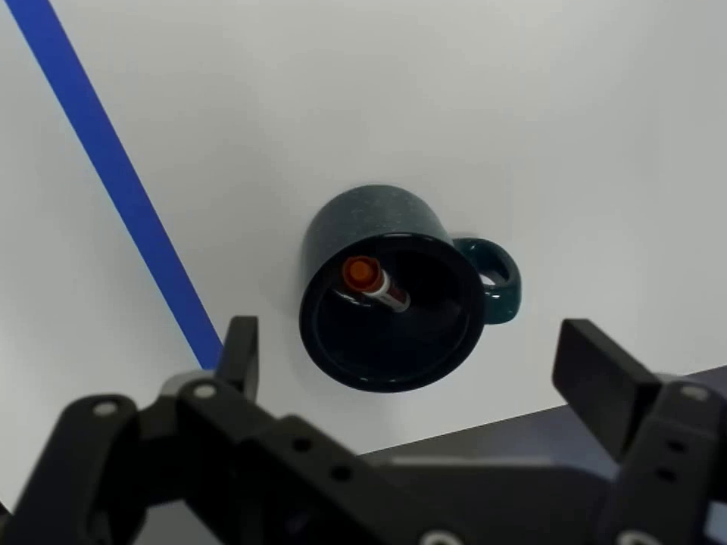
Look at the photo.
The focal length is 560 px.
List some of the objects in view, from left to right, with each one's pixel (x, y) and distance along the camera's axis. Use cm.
1. blue tape strip: [38, 21]; 31.3 cm
2. orange marker: [364, 275]; 26.6 cm
3. dark green mug: [455, 288]; 30.6 cm

